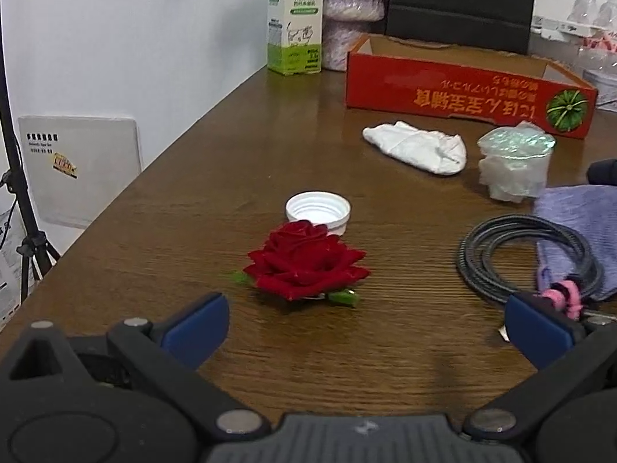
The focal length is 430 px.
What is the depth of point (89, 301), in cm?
19.9
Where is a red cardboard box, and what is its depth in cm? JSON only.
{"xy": [469, 88], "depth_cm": 51.1}
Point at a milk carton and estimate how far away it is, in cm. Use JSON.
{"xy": [296, 6], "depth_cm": 65.2}
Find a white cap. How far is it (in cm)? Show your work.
Position in the image: (318, 208)
Edges: (288, 200), (349, 218)
Apparent size = √((349 − 288)² + (218 − 200)²) = 64 px
Physical size ≈ 4.3 cm
Depth = focal length × physical size / apparent size = 430 × 4.3 / 64 = 28.9 cm
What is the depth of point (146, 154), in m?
0.956
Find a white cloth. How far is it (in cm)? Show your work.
Position in the image: (416, 147)
Edges: (361, 134), (466, 159)
Apparent size = √((466 − 361)² + (159 − 134)²) = 108 px
Physical size ≈ 10.6 cm
Depth = focal length × physical size / apparent size = 430 × 10.6 / 108 = 42.2 cm
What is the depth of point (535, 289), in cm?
24.2
